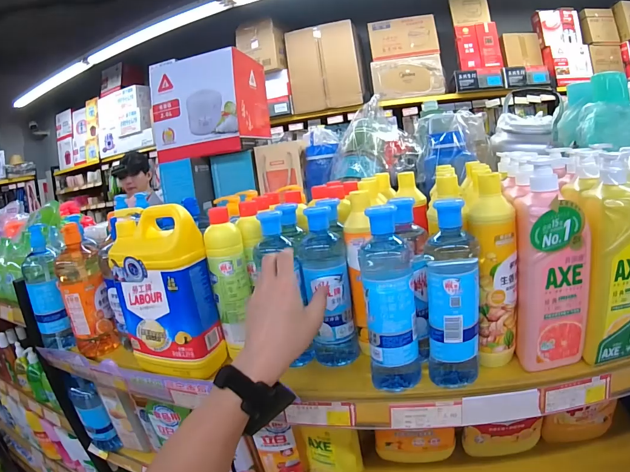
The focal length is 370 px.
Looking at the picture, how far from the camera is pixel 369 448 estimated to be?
2.007 ft

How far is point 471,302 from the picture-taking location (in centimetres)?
38.4

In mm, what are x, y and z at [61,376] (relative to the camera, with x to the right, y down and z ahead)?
(-564, 325, 640)

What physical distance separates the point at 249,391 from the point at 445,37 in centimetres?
242.6

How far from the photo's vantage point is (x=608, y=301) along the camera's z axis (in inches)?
12.74

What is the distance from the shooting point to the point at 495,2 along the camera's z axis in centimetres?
196.2

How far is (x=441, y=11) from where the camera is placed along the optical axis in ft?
6.565

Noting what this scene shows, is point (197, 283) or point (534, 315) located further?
point (197, 283)

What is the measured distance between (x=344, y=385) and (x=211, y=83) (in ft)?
2.551

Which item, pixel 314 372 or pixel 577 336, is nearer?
pixel 577 336

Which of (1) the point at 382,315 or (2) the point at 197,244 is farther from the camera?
(2) the point at 197,244

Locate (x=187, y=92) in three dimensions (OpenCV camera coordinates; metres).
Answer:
(-0.344, -0.372, 0.890)

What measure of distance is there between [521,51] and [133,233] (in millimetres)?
2720

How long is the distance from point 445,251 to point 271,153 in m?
0.650

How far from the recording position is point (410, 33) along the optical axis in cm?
209.9

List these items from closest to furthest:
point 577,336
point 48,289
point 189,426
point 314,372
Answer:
point 189,426
point 577,336
point 314,372
point 48,289

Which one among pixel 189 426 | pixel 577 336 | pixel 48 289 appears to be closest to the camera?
pixel 189 426

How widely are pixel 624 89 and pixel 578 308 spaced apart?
0.651m

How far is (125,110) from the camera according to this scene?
2.586 meters

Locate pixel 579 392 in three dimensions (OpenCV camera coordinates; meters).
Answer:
(0.314, 0.201, 0.338)

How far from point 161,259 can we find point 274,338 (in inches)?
8.01

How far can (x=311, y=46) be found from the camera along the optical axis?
2171mm

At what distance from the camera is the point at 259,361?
0.351 meters
